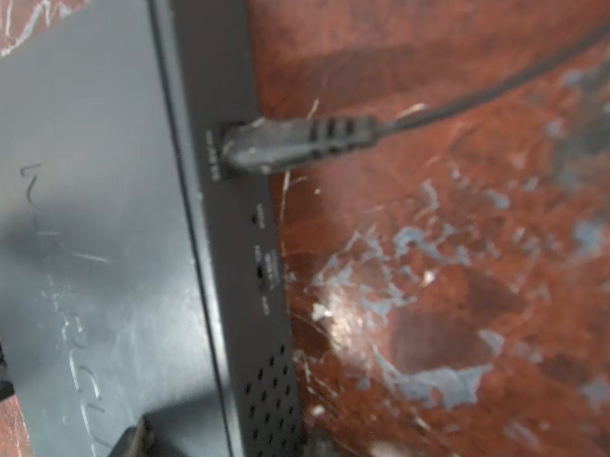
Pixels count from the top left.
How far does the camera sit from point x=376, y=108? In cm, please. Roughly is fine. 7 cm
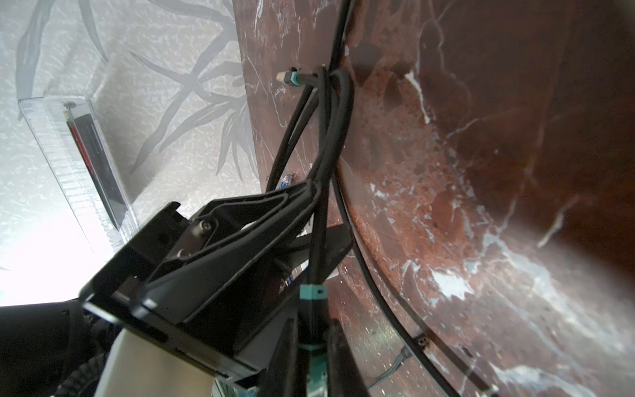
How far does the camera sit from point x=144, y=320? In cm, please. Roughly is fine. 10 cm
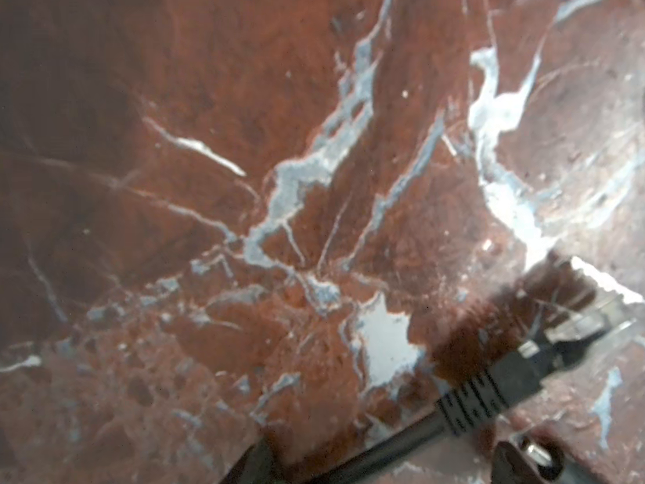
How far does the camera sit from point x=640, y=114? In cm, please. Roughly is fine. 7 cm
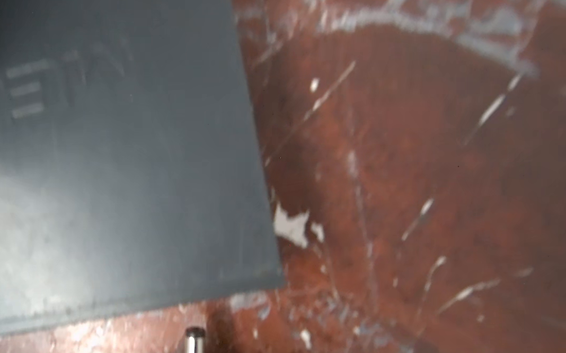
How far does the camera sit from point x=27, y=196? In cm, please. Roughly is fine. 7 cm
